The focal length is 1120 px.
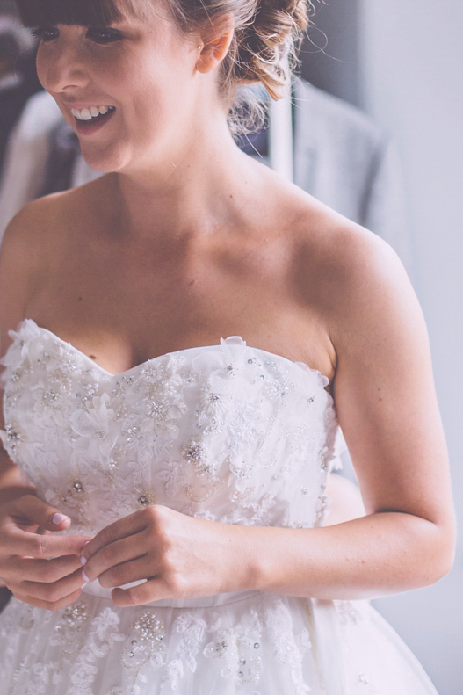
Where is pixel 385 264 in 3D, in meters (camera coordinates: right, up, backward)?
(0.15, 0.08, -1.07)

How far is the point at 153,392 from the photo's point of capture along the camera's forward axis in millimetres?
1027

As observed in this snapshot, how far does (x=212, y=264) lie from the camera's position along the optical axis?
1.11m

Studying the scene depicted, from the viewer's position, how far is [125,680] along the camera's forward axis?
1028mm

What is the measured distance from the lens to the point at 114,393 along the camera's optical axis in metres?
1.05

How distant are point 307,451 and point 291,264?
0.18 metres

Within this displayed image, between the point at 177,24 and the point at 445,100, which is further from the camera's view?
the point at 445,100

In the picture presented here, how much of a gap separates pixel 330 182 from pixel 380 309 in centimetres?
82

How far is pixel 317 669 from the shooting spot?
1.08m

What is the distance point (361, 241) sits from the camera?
1.08 meters

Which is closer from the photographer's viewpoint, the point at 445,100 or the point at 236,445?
the point at 236,445

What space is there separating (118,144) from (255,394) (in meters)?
0.26

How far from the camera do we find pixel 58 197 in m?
1.27

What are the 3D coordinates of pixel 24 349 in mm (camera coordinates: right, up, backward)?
(-211, -2, -1126)

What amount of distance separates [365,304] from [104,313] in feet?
0.88

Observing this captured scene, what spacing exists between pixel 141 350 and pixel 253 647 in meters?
0.31

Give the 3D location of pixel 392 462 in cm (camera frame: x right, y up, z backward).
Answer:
(15, -11, -107)

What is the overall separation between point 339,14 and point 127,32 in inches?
38.9

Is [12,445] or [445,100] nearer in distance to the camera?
[12,445]

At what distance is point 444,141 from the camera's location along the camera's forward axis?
1.90 meters

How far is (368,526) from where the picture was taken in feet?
3.41
